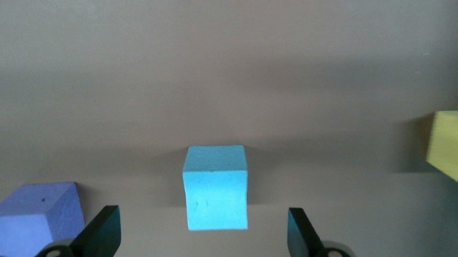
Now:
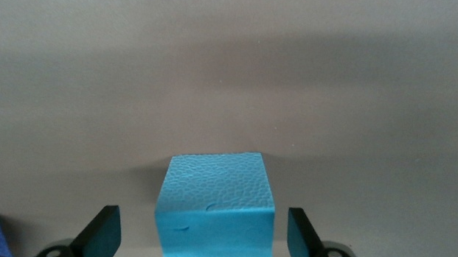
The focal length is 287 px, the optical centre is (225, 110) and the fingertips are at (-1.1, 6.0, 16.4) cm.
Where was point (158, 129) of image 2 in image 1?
[181, 129]
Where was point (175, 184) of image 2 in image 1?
[193, 160]
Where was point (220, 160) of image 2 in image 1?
[218, 149]
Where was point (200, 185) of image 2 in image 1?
[207, 161]
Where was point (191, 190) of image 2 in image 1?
[202, 163]
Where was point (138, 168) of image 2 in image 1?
[167, 153]
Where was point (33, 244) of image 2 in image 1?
[97, 206]
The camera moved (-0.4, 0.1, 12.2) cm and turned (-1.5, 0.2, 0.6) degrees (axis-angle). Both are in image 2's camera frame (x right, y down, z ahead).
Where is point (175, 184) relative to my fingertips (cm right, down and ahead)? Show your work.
Same point in image 1: (193, 160)
Lens distortion: small
With the camera's turn undone = (193, 160) rotated by (1.5, -0.2, -0.6) degrees = (193, 153)
Shift in y = 153 − 184 = -31 px
Pixels from centre = 153 − 110 = 43 px
Depth = (focal length × move down − pixels from centre × move ahead) / shift = (287 × 0.1 − 43 × 12.2) / (-31) = (28.7 − 524.6) / (-31) = -495.9 / (-31) = 16.0 cm
Right of the camera = (x − centre x) × depth / focal length = (175 − 225) × 16.0 / 287 = -2.8 cm
Down from the camera = (y − centre y) × depth / focal length = (184 − 110) × 16.0 / 287 = 4.1 cm
Offset = (right, down, depth) − fingertips = (-2.8, 4.1, 16.0) − (-1.1, 6.0, 16.4) = (-1.7, -1.9, -0.4) cm
Is that point where the fingertips would close? no
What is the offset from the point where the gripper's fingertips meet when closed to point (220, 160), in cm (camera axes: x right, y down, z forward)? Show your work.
Same point in image 1: (218, 149)
Lens distortion: small
With the camera's turn undone = (218, 149) rotated by (1.5, -0.2, -0.6) degrees = (217, 141)
Shift in y = 141 − 160 = -19 px
Pixels from centre = 141 − 110 = 31 px
Depth = (focal length × move down − pixels from centre × move ahead) / shift = (287 × 0.1 − 31 × 12.2) / (-19) = (28.7 − 378.2) / (-19) = -349.5 / (-19) = 18.4 cm
Right of the camera = (x − centre x) × depth / focal length = (220 − 225) × 18.4 / 287 = -0.3 cm
Down from the camera = (y − centre y) × depth / focal length = (160 − 110) × 18.4 / 287 = 3.2 cm
Offset = (right, down, depth) − fingertips = (-0.3, 3.2, 18.4) − (-1.1, 6.0, 16.4) = (0.8, -2.8, 2.0) cm
Is that point where the fingertips would close? no
